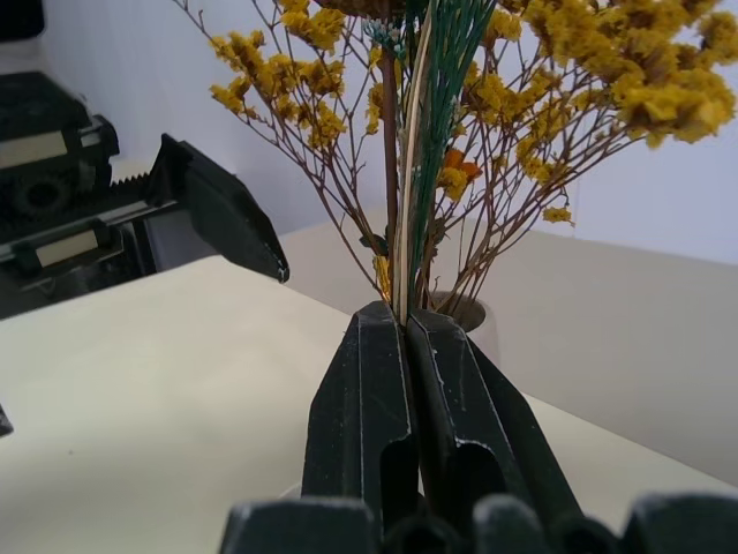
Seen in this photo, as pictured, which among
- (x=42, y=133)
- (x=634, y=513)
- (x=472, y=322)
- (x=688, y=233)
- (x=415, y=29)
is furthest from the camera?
(x=688, y=233)

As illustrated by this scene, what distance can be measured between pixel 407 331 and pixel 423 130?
0.134ft

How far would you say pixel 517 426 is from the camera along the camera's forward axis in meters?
0.063

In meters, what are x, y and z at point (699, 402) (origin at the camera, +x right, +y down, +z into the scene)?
(0.252, 0.094, 0.337)

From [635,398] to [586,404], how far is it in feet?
0.127

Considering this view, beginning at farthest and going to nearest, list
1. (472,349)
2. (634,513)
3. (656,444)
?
(656,444), (472,349), (634,513)

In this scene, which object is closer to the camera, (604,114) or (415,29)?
(415,29)

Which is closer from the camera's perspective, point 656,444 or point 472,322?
point 472,322

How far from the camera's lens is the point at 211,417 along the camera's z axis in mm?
376

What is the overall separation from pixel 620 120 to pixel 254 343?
1.340 feet

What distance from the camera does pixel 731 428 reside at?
1.024ft

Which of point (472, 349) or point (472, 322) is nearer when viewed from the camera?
point (472, 349)

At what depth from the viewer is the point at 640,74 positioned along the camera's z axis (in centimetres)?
13.6

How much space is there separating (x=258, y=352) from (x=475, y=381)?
1.371 feet

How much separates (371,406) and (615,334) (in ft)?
1.436

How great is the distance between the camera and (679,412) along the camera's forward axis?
0.330m

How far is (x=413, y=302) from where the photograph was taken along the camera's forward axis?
94 mm

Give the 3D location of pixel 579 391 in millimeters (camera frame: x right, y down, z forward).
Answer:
(173, 92, 362)

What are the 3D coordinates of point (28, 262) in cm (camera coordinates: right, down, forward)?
(-10.8, -0.4, 14.5)

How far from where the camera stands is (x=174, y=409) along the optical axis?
39.0cm

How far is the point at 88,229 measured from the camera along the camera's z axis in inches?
6.41

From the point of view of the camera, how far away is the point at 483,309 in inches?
9.44
